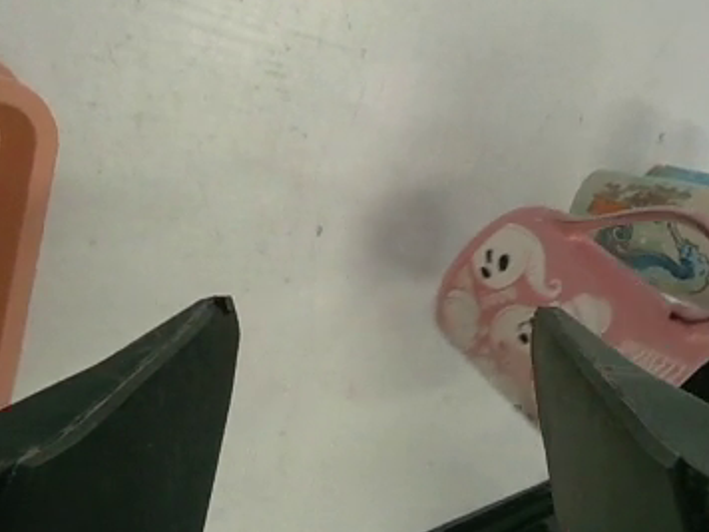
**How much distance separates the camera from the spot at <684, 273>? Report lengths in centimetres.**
Roughly 52.3 centimetres.

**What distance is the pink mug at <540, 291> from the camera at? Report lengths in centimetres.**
Roughly 34.8 centimetres.

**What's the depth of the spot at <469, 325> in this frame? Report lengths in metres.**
Roughly 0.371 metres.

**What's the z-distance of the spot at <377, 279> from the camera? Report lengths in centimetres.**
Roughly 45.1 centimetres.

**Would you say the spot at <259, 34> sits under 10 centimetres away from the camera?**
Nope.

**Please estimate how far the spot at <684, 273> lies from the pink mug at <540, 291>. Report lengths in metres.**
Roughly 0.226 metres.

